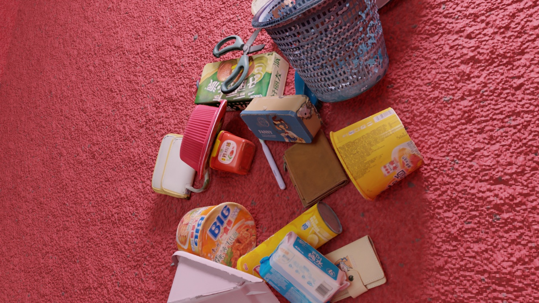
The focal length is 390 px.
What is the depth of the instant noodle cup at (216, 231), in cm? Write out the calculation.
Edges: (175, 234), (256, 234)
True span across the line of sight: about 17.0 cm
Apparent span = 256 - 175 = 81 px
Depth = focal length * true span / apparent span = 390 * 17.0 / 81 = 81.9 cm
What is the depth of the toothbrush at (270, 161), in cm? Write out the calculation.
Edges: (261, 139), (284, 189)
True span across the line of sight: about 12.3 cm
Apparent span = sqrt((284 - 261)^2 + (189 - 139)^2) = 55 px
Depth = focal length * true span / apparent span = 390 * 12.3 / 55 = 87.2 cm
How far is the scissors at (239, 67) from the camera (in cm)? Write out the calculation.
Edges: (224, 38), (236, 89)
True span across the line of sight: about 12.6 cm
Apparent span = sqrt((236 - 224)^2 + (89 - 38)^2) = 52 px
Depth = focal length * true span / apparent span = 390 * 12.6 / 52 = 94.5 cm
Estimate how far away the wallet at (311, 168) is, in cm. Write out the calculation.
Edges: (295, 143), (324, 197)
True span across the line of sight: about 12.3 cm
Apparent span = sqrt((324 - 295)^2 + (197 - 143)^2) = 61 px
Depth = focal length * true span / apparent span = 390 * 12.3 / 61 = 78.6 cm
